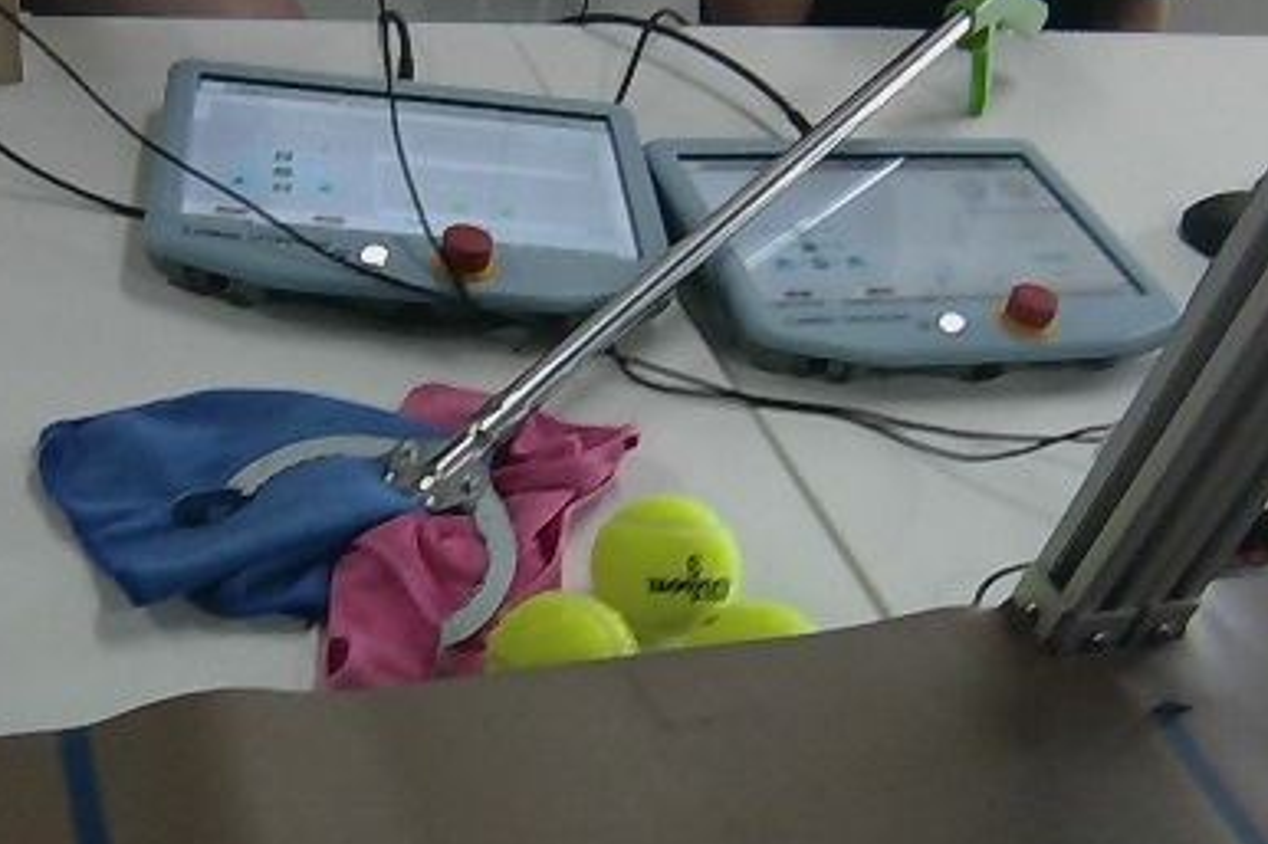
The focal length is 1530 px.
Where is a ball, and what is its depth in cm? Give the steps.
Position in the image: (661, 550)
Endpoints: (630, 507), (698, 620)
Size in the image = √((698 − 630)² + (620 − 507)²) = 132 px
Real size ≈ 6.2 cm
Distance = focal length × real size / size in the image = 1530 × 6.2 / 132 = 71.9 cm
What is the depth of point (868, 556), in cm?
78.1
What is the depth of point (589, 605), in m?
0.642
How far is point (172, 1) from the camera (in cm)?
115.1
